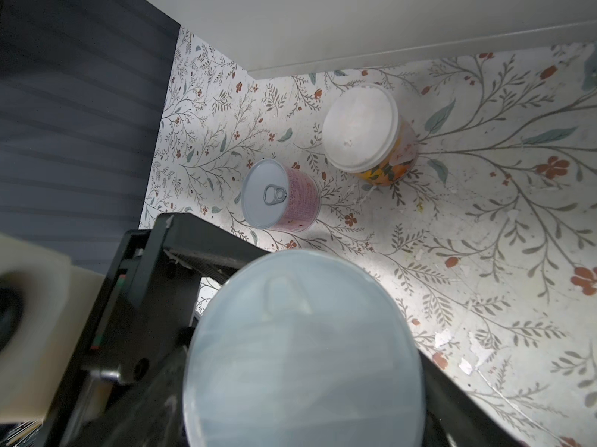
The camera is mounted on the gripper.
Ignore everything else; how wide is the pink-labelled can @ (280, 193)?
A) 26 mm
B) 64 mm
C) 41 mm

B) 64 mm

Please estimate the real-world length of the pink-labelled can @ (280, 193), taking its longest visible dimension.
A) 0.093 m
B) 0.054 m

A) 0.093 m

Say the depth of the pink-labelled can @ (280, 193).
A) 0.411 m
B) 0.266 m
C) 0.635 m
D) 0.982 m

B) 0.266 m

